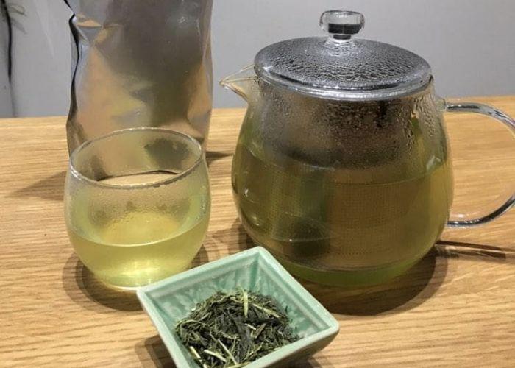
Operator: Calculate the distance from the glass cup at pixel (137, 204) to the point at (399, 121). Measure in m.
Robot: 0.140
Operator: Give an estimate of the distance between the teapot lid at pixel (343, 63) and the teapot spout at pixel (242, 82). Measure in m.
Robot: 0.062
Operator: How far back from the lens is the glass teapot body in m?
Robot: 0.448
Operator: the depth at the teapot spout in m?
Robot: 0.491
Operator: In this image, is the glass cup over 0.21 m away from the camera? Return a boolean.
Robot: True
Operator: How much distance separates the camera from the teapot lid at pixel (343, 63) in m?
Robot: 0.456
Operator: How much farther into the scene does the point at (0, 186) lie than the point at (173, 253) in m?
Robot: 0.101
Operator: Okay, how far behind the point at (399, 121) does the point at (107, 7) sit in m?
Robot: 0.073
